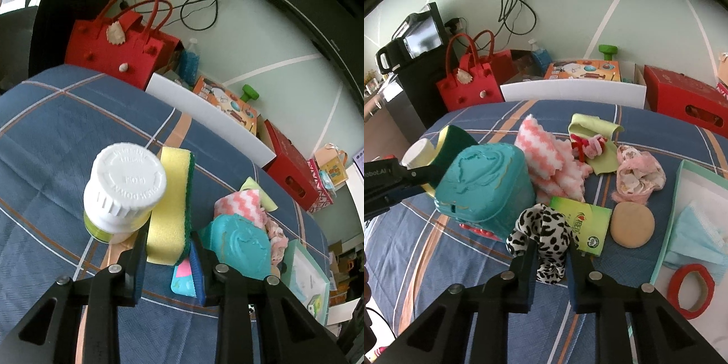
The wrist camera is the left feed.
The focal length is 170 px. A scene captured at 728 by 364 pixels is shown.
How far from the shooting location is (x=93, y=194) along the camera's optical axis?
0.095 meters

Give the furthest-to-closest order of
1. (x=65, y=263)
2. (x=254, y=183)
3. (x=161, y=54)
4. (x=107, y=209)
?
(x=161, y=54)
(x=254, y=183)
(x=65, y=263)
(x=107, y=209)

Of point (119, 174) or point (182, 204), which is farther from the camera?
point (182, 204)

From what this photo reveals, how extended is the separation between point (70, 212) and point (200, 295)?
0.515 ft

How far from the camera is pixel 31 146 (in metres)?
0.155

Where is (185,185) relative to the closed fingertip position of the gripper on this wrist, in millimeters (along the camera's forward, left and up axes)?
(7, -15, 40)

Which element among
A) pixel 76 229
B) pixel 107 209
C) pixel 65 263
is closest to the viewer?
pixel 107 209

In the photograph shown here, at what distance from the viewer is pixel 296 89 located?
52.9 cm

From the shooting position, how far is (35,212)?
0.130 m

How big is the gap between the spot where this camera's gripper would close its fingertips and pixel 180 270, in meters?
0.062

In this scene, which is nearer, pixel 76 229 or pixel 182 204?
pixel 182 204

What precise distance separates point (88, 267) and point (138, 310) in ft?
0.224

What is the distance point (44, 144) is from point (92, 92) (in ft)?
0.520

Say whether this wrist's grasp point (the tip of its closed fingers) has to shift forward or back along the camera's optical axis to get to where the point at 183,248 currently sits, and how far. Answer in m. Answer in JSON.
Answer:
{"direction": "back", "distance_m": 0.019}

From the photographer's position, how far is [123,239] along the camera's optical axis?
0.491ft

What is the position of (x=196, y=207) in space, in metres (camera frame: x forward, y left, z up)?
(0.242, -0.021, -0.036)

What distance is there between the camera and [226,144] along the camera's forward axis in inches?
15.76

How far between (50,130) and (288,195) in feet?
1.938

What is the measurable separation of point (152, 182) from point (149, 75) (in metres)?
0.381

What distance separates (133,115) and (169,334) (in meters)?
0.328

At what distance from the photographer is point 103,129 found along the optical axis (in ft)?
0.754

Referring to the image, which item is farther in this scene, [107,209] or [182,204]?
[182,204]

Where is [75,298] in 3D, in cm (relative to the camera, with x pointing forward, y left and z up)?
(5.3, 4.8, -5.3)

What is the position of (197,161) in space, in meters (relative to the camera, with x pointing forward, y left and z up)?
(0.299, -0.027, 0.035)

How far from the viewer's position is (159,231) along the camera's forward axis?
0.111m

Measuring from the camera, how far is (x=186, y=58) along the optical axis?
51.2 cm

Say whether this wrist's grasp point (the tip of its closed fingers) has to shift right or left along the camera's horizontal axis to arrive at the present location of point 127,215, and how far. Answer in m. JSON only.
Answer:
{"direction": "left", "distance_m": 0.021}
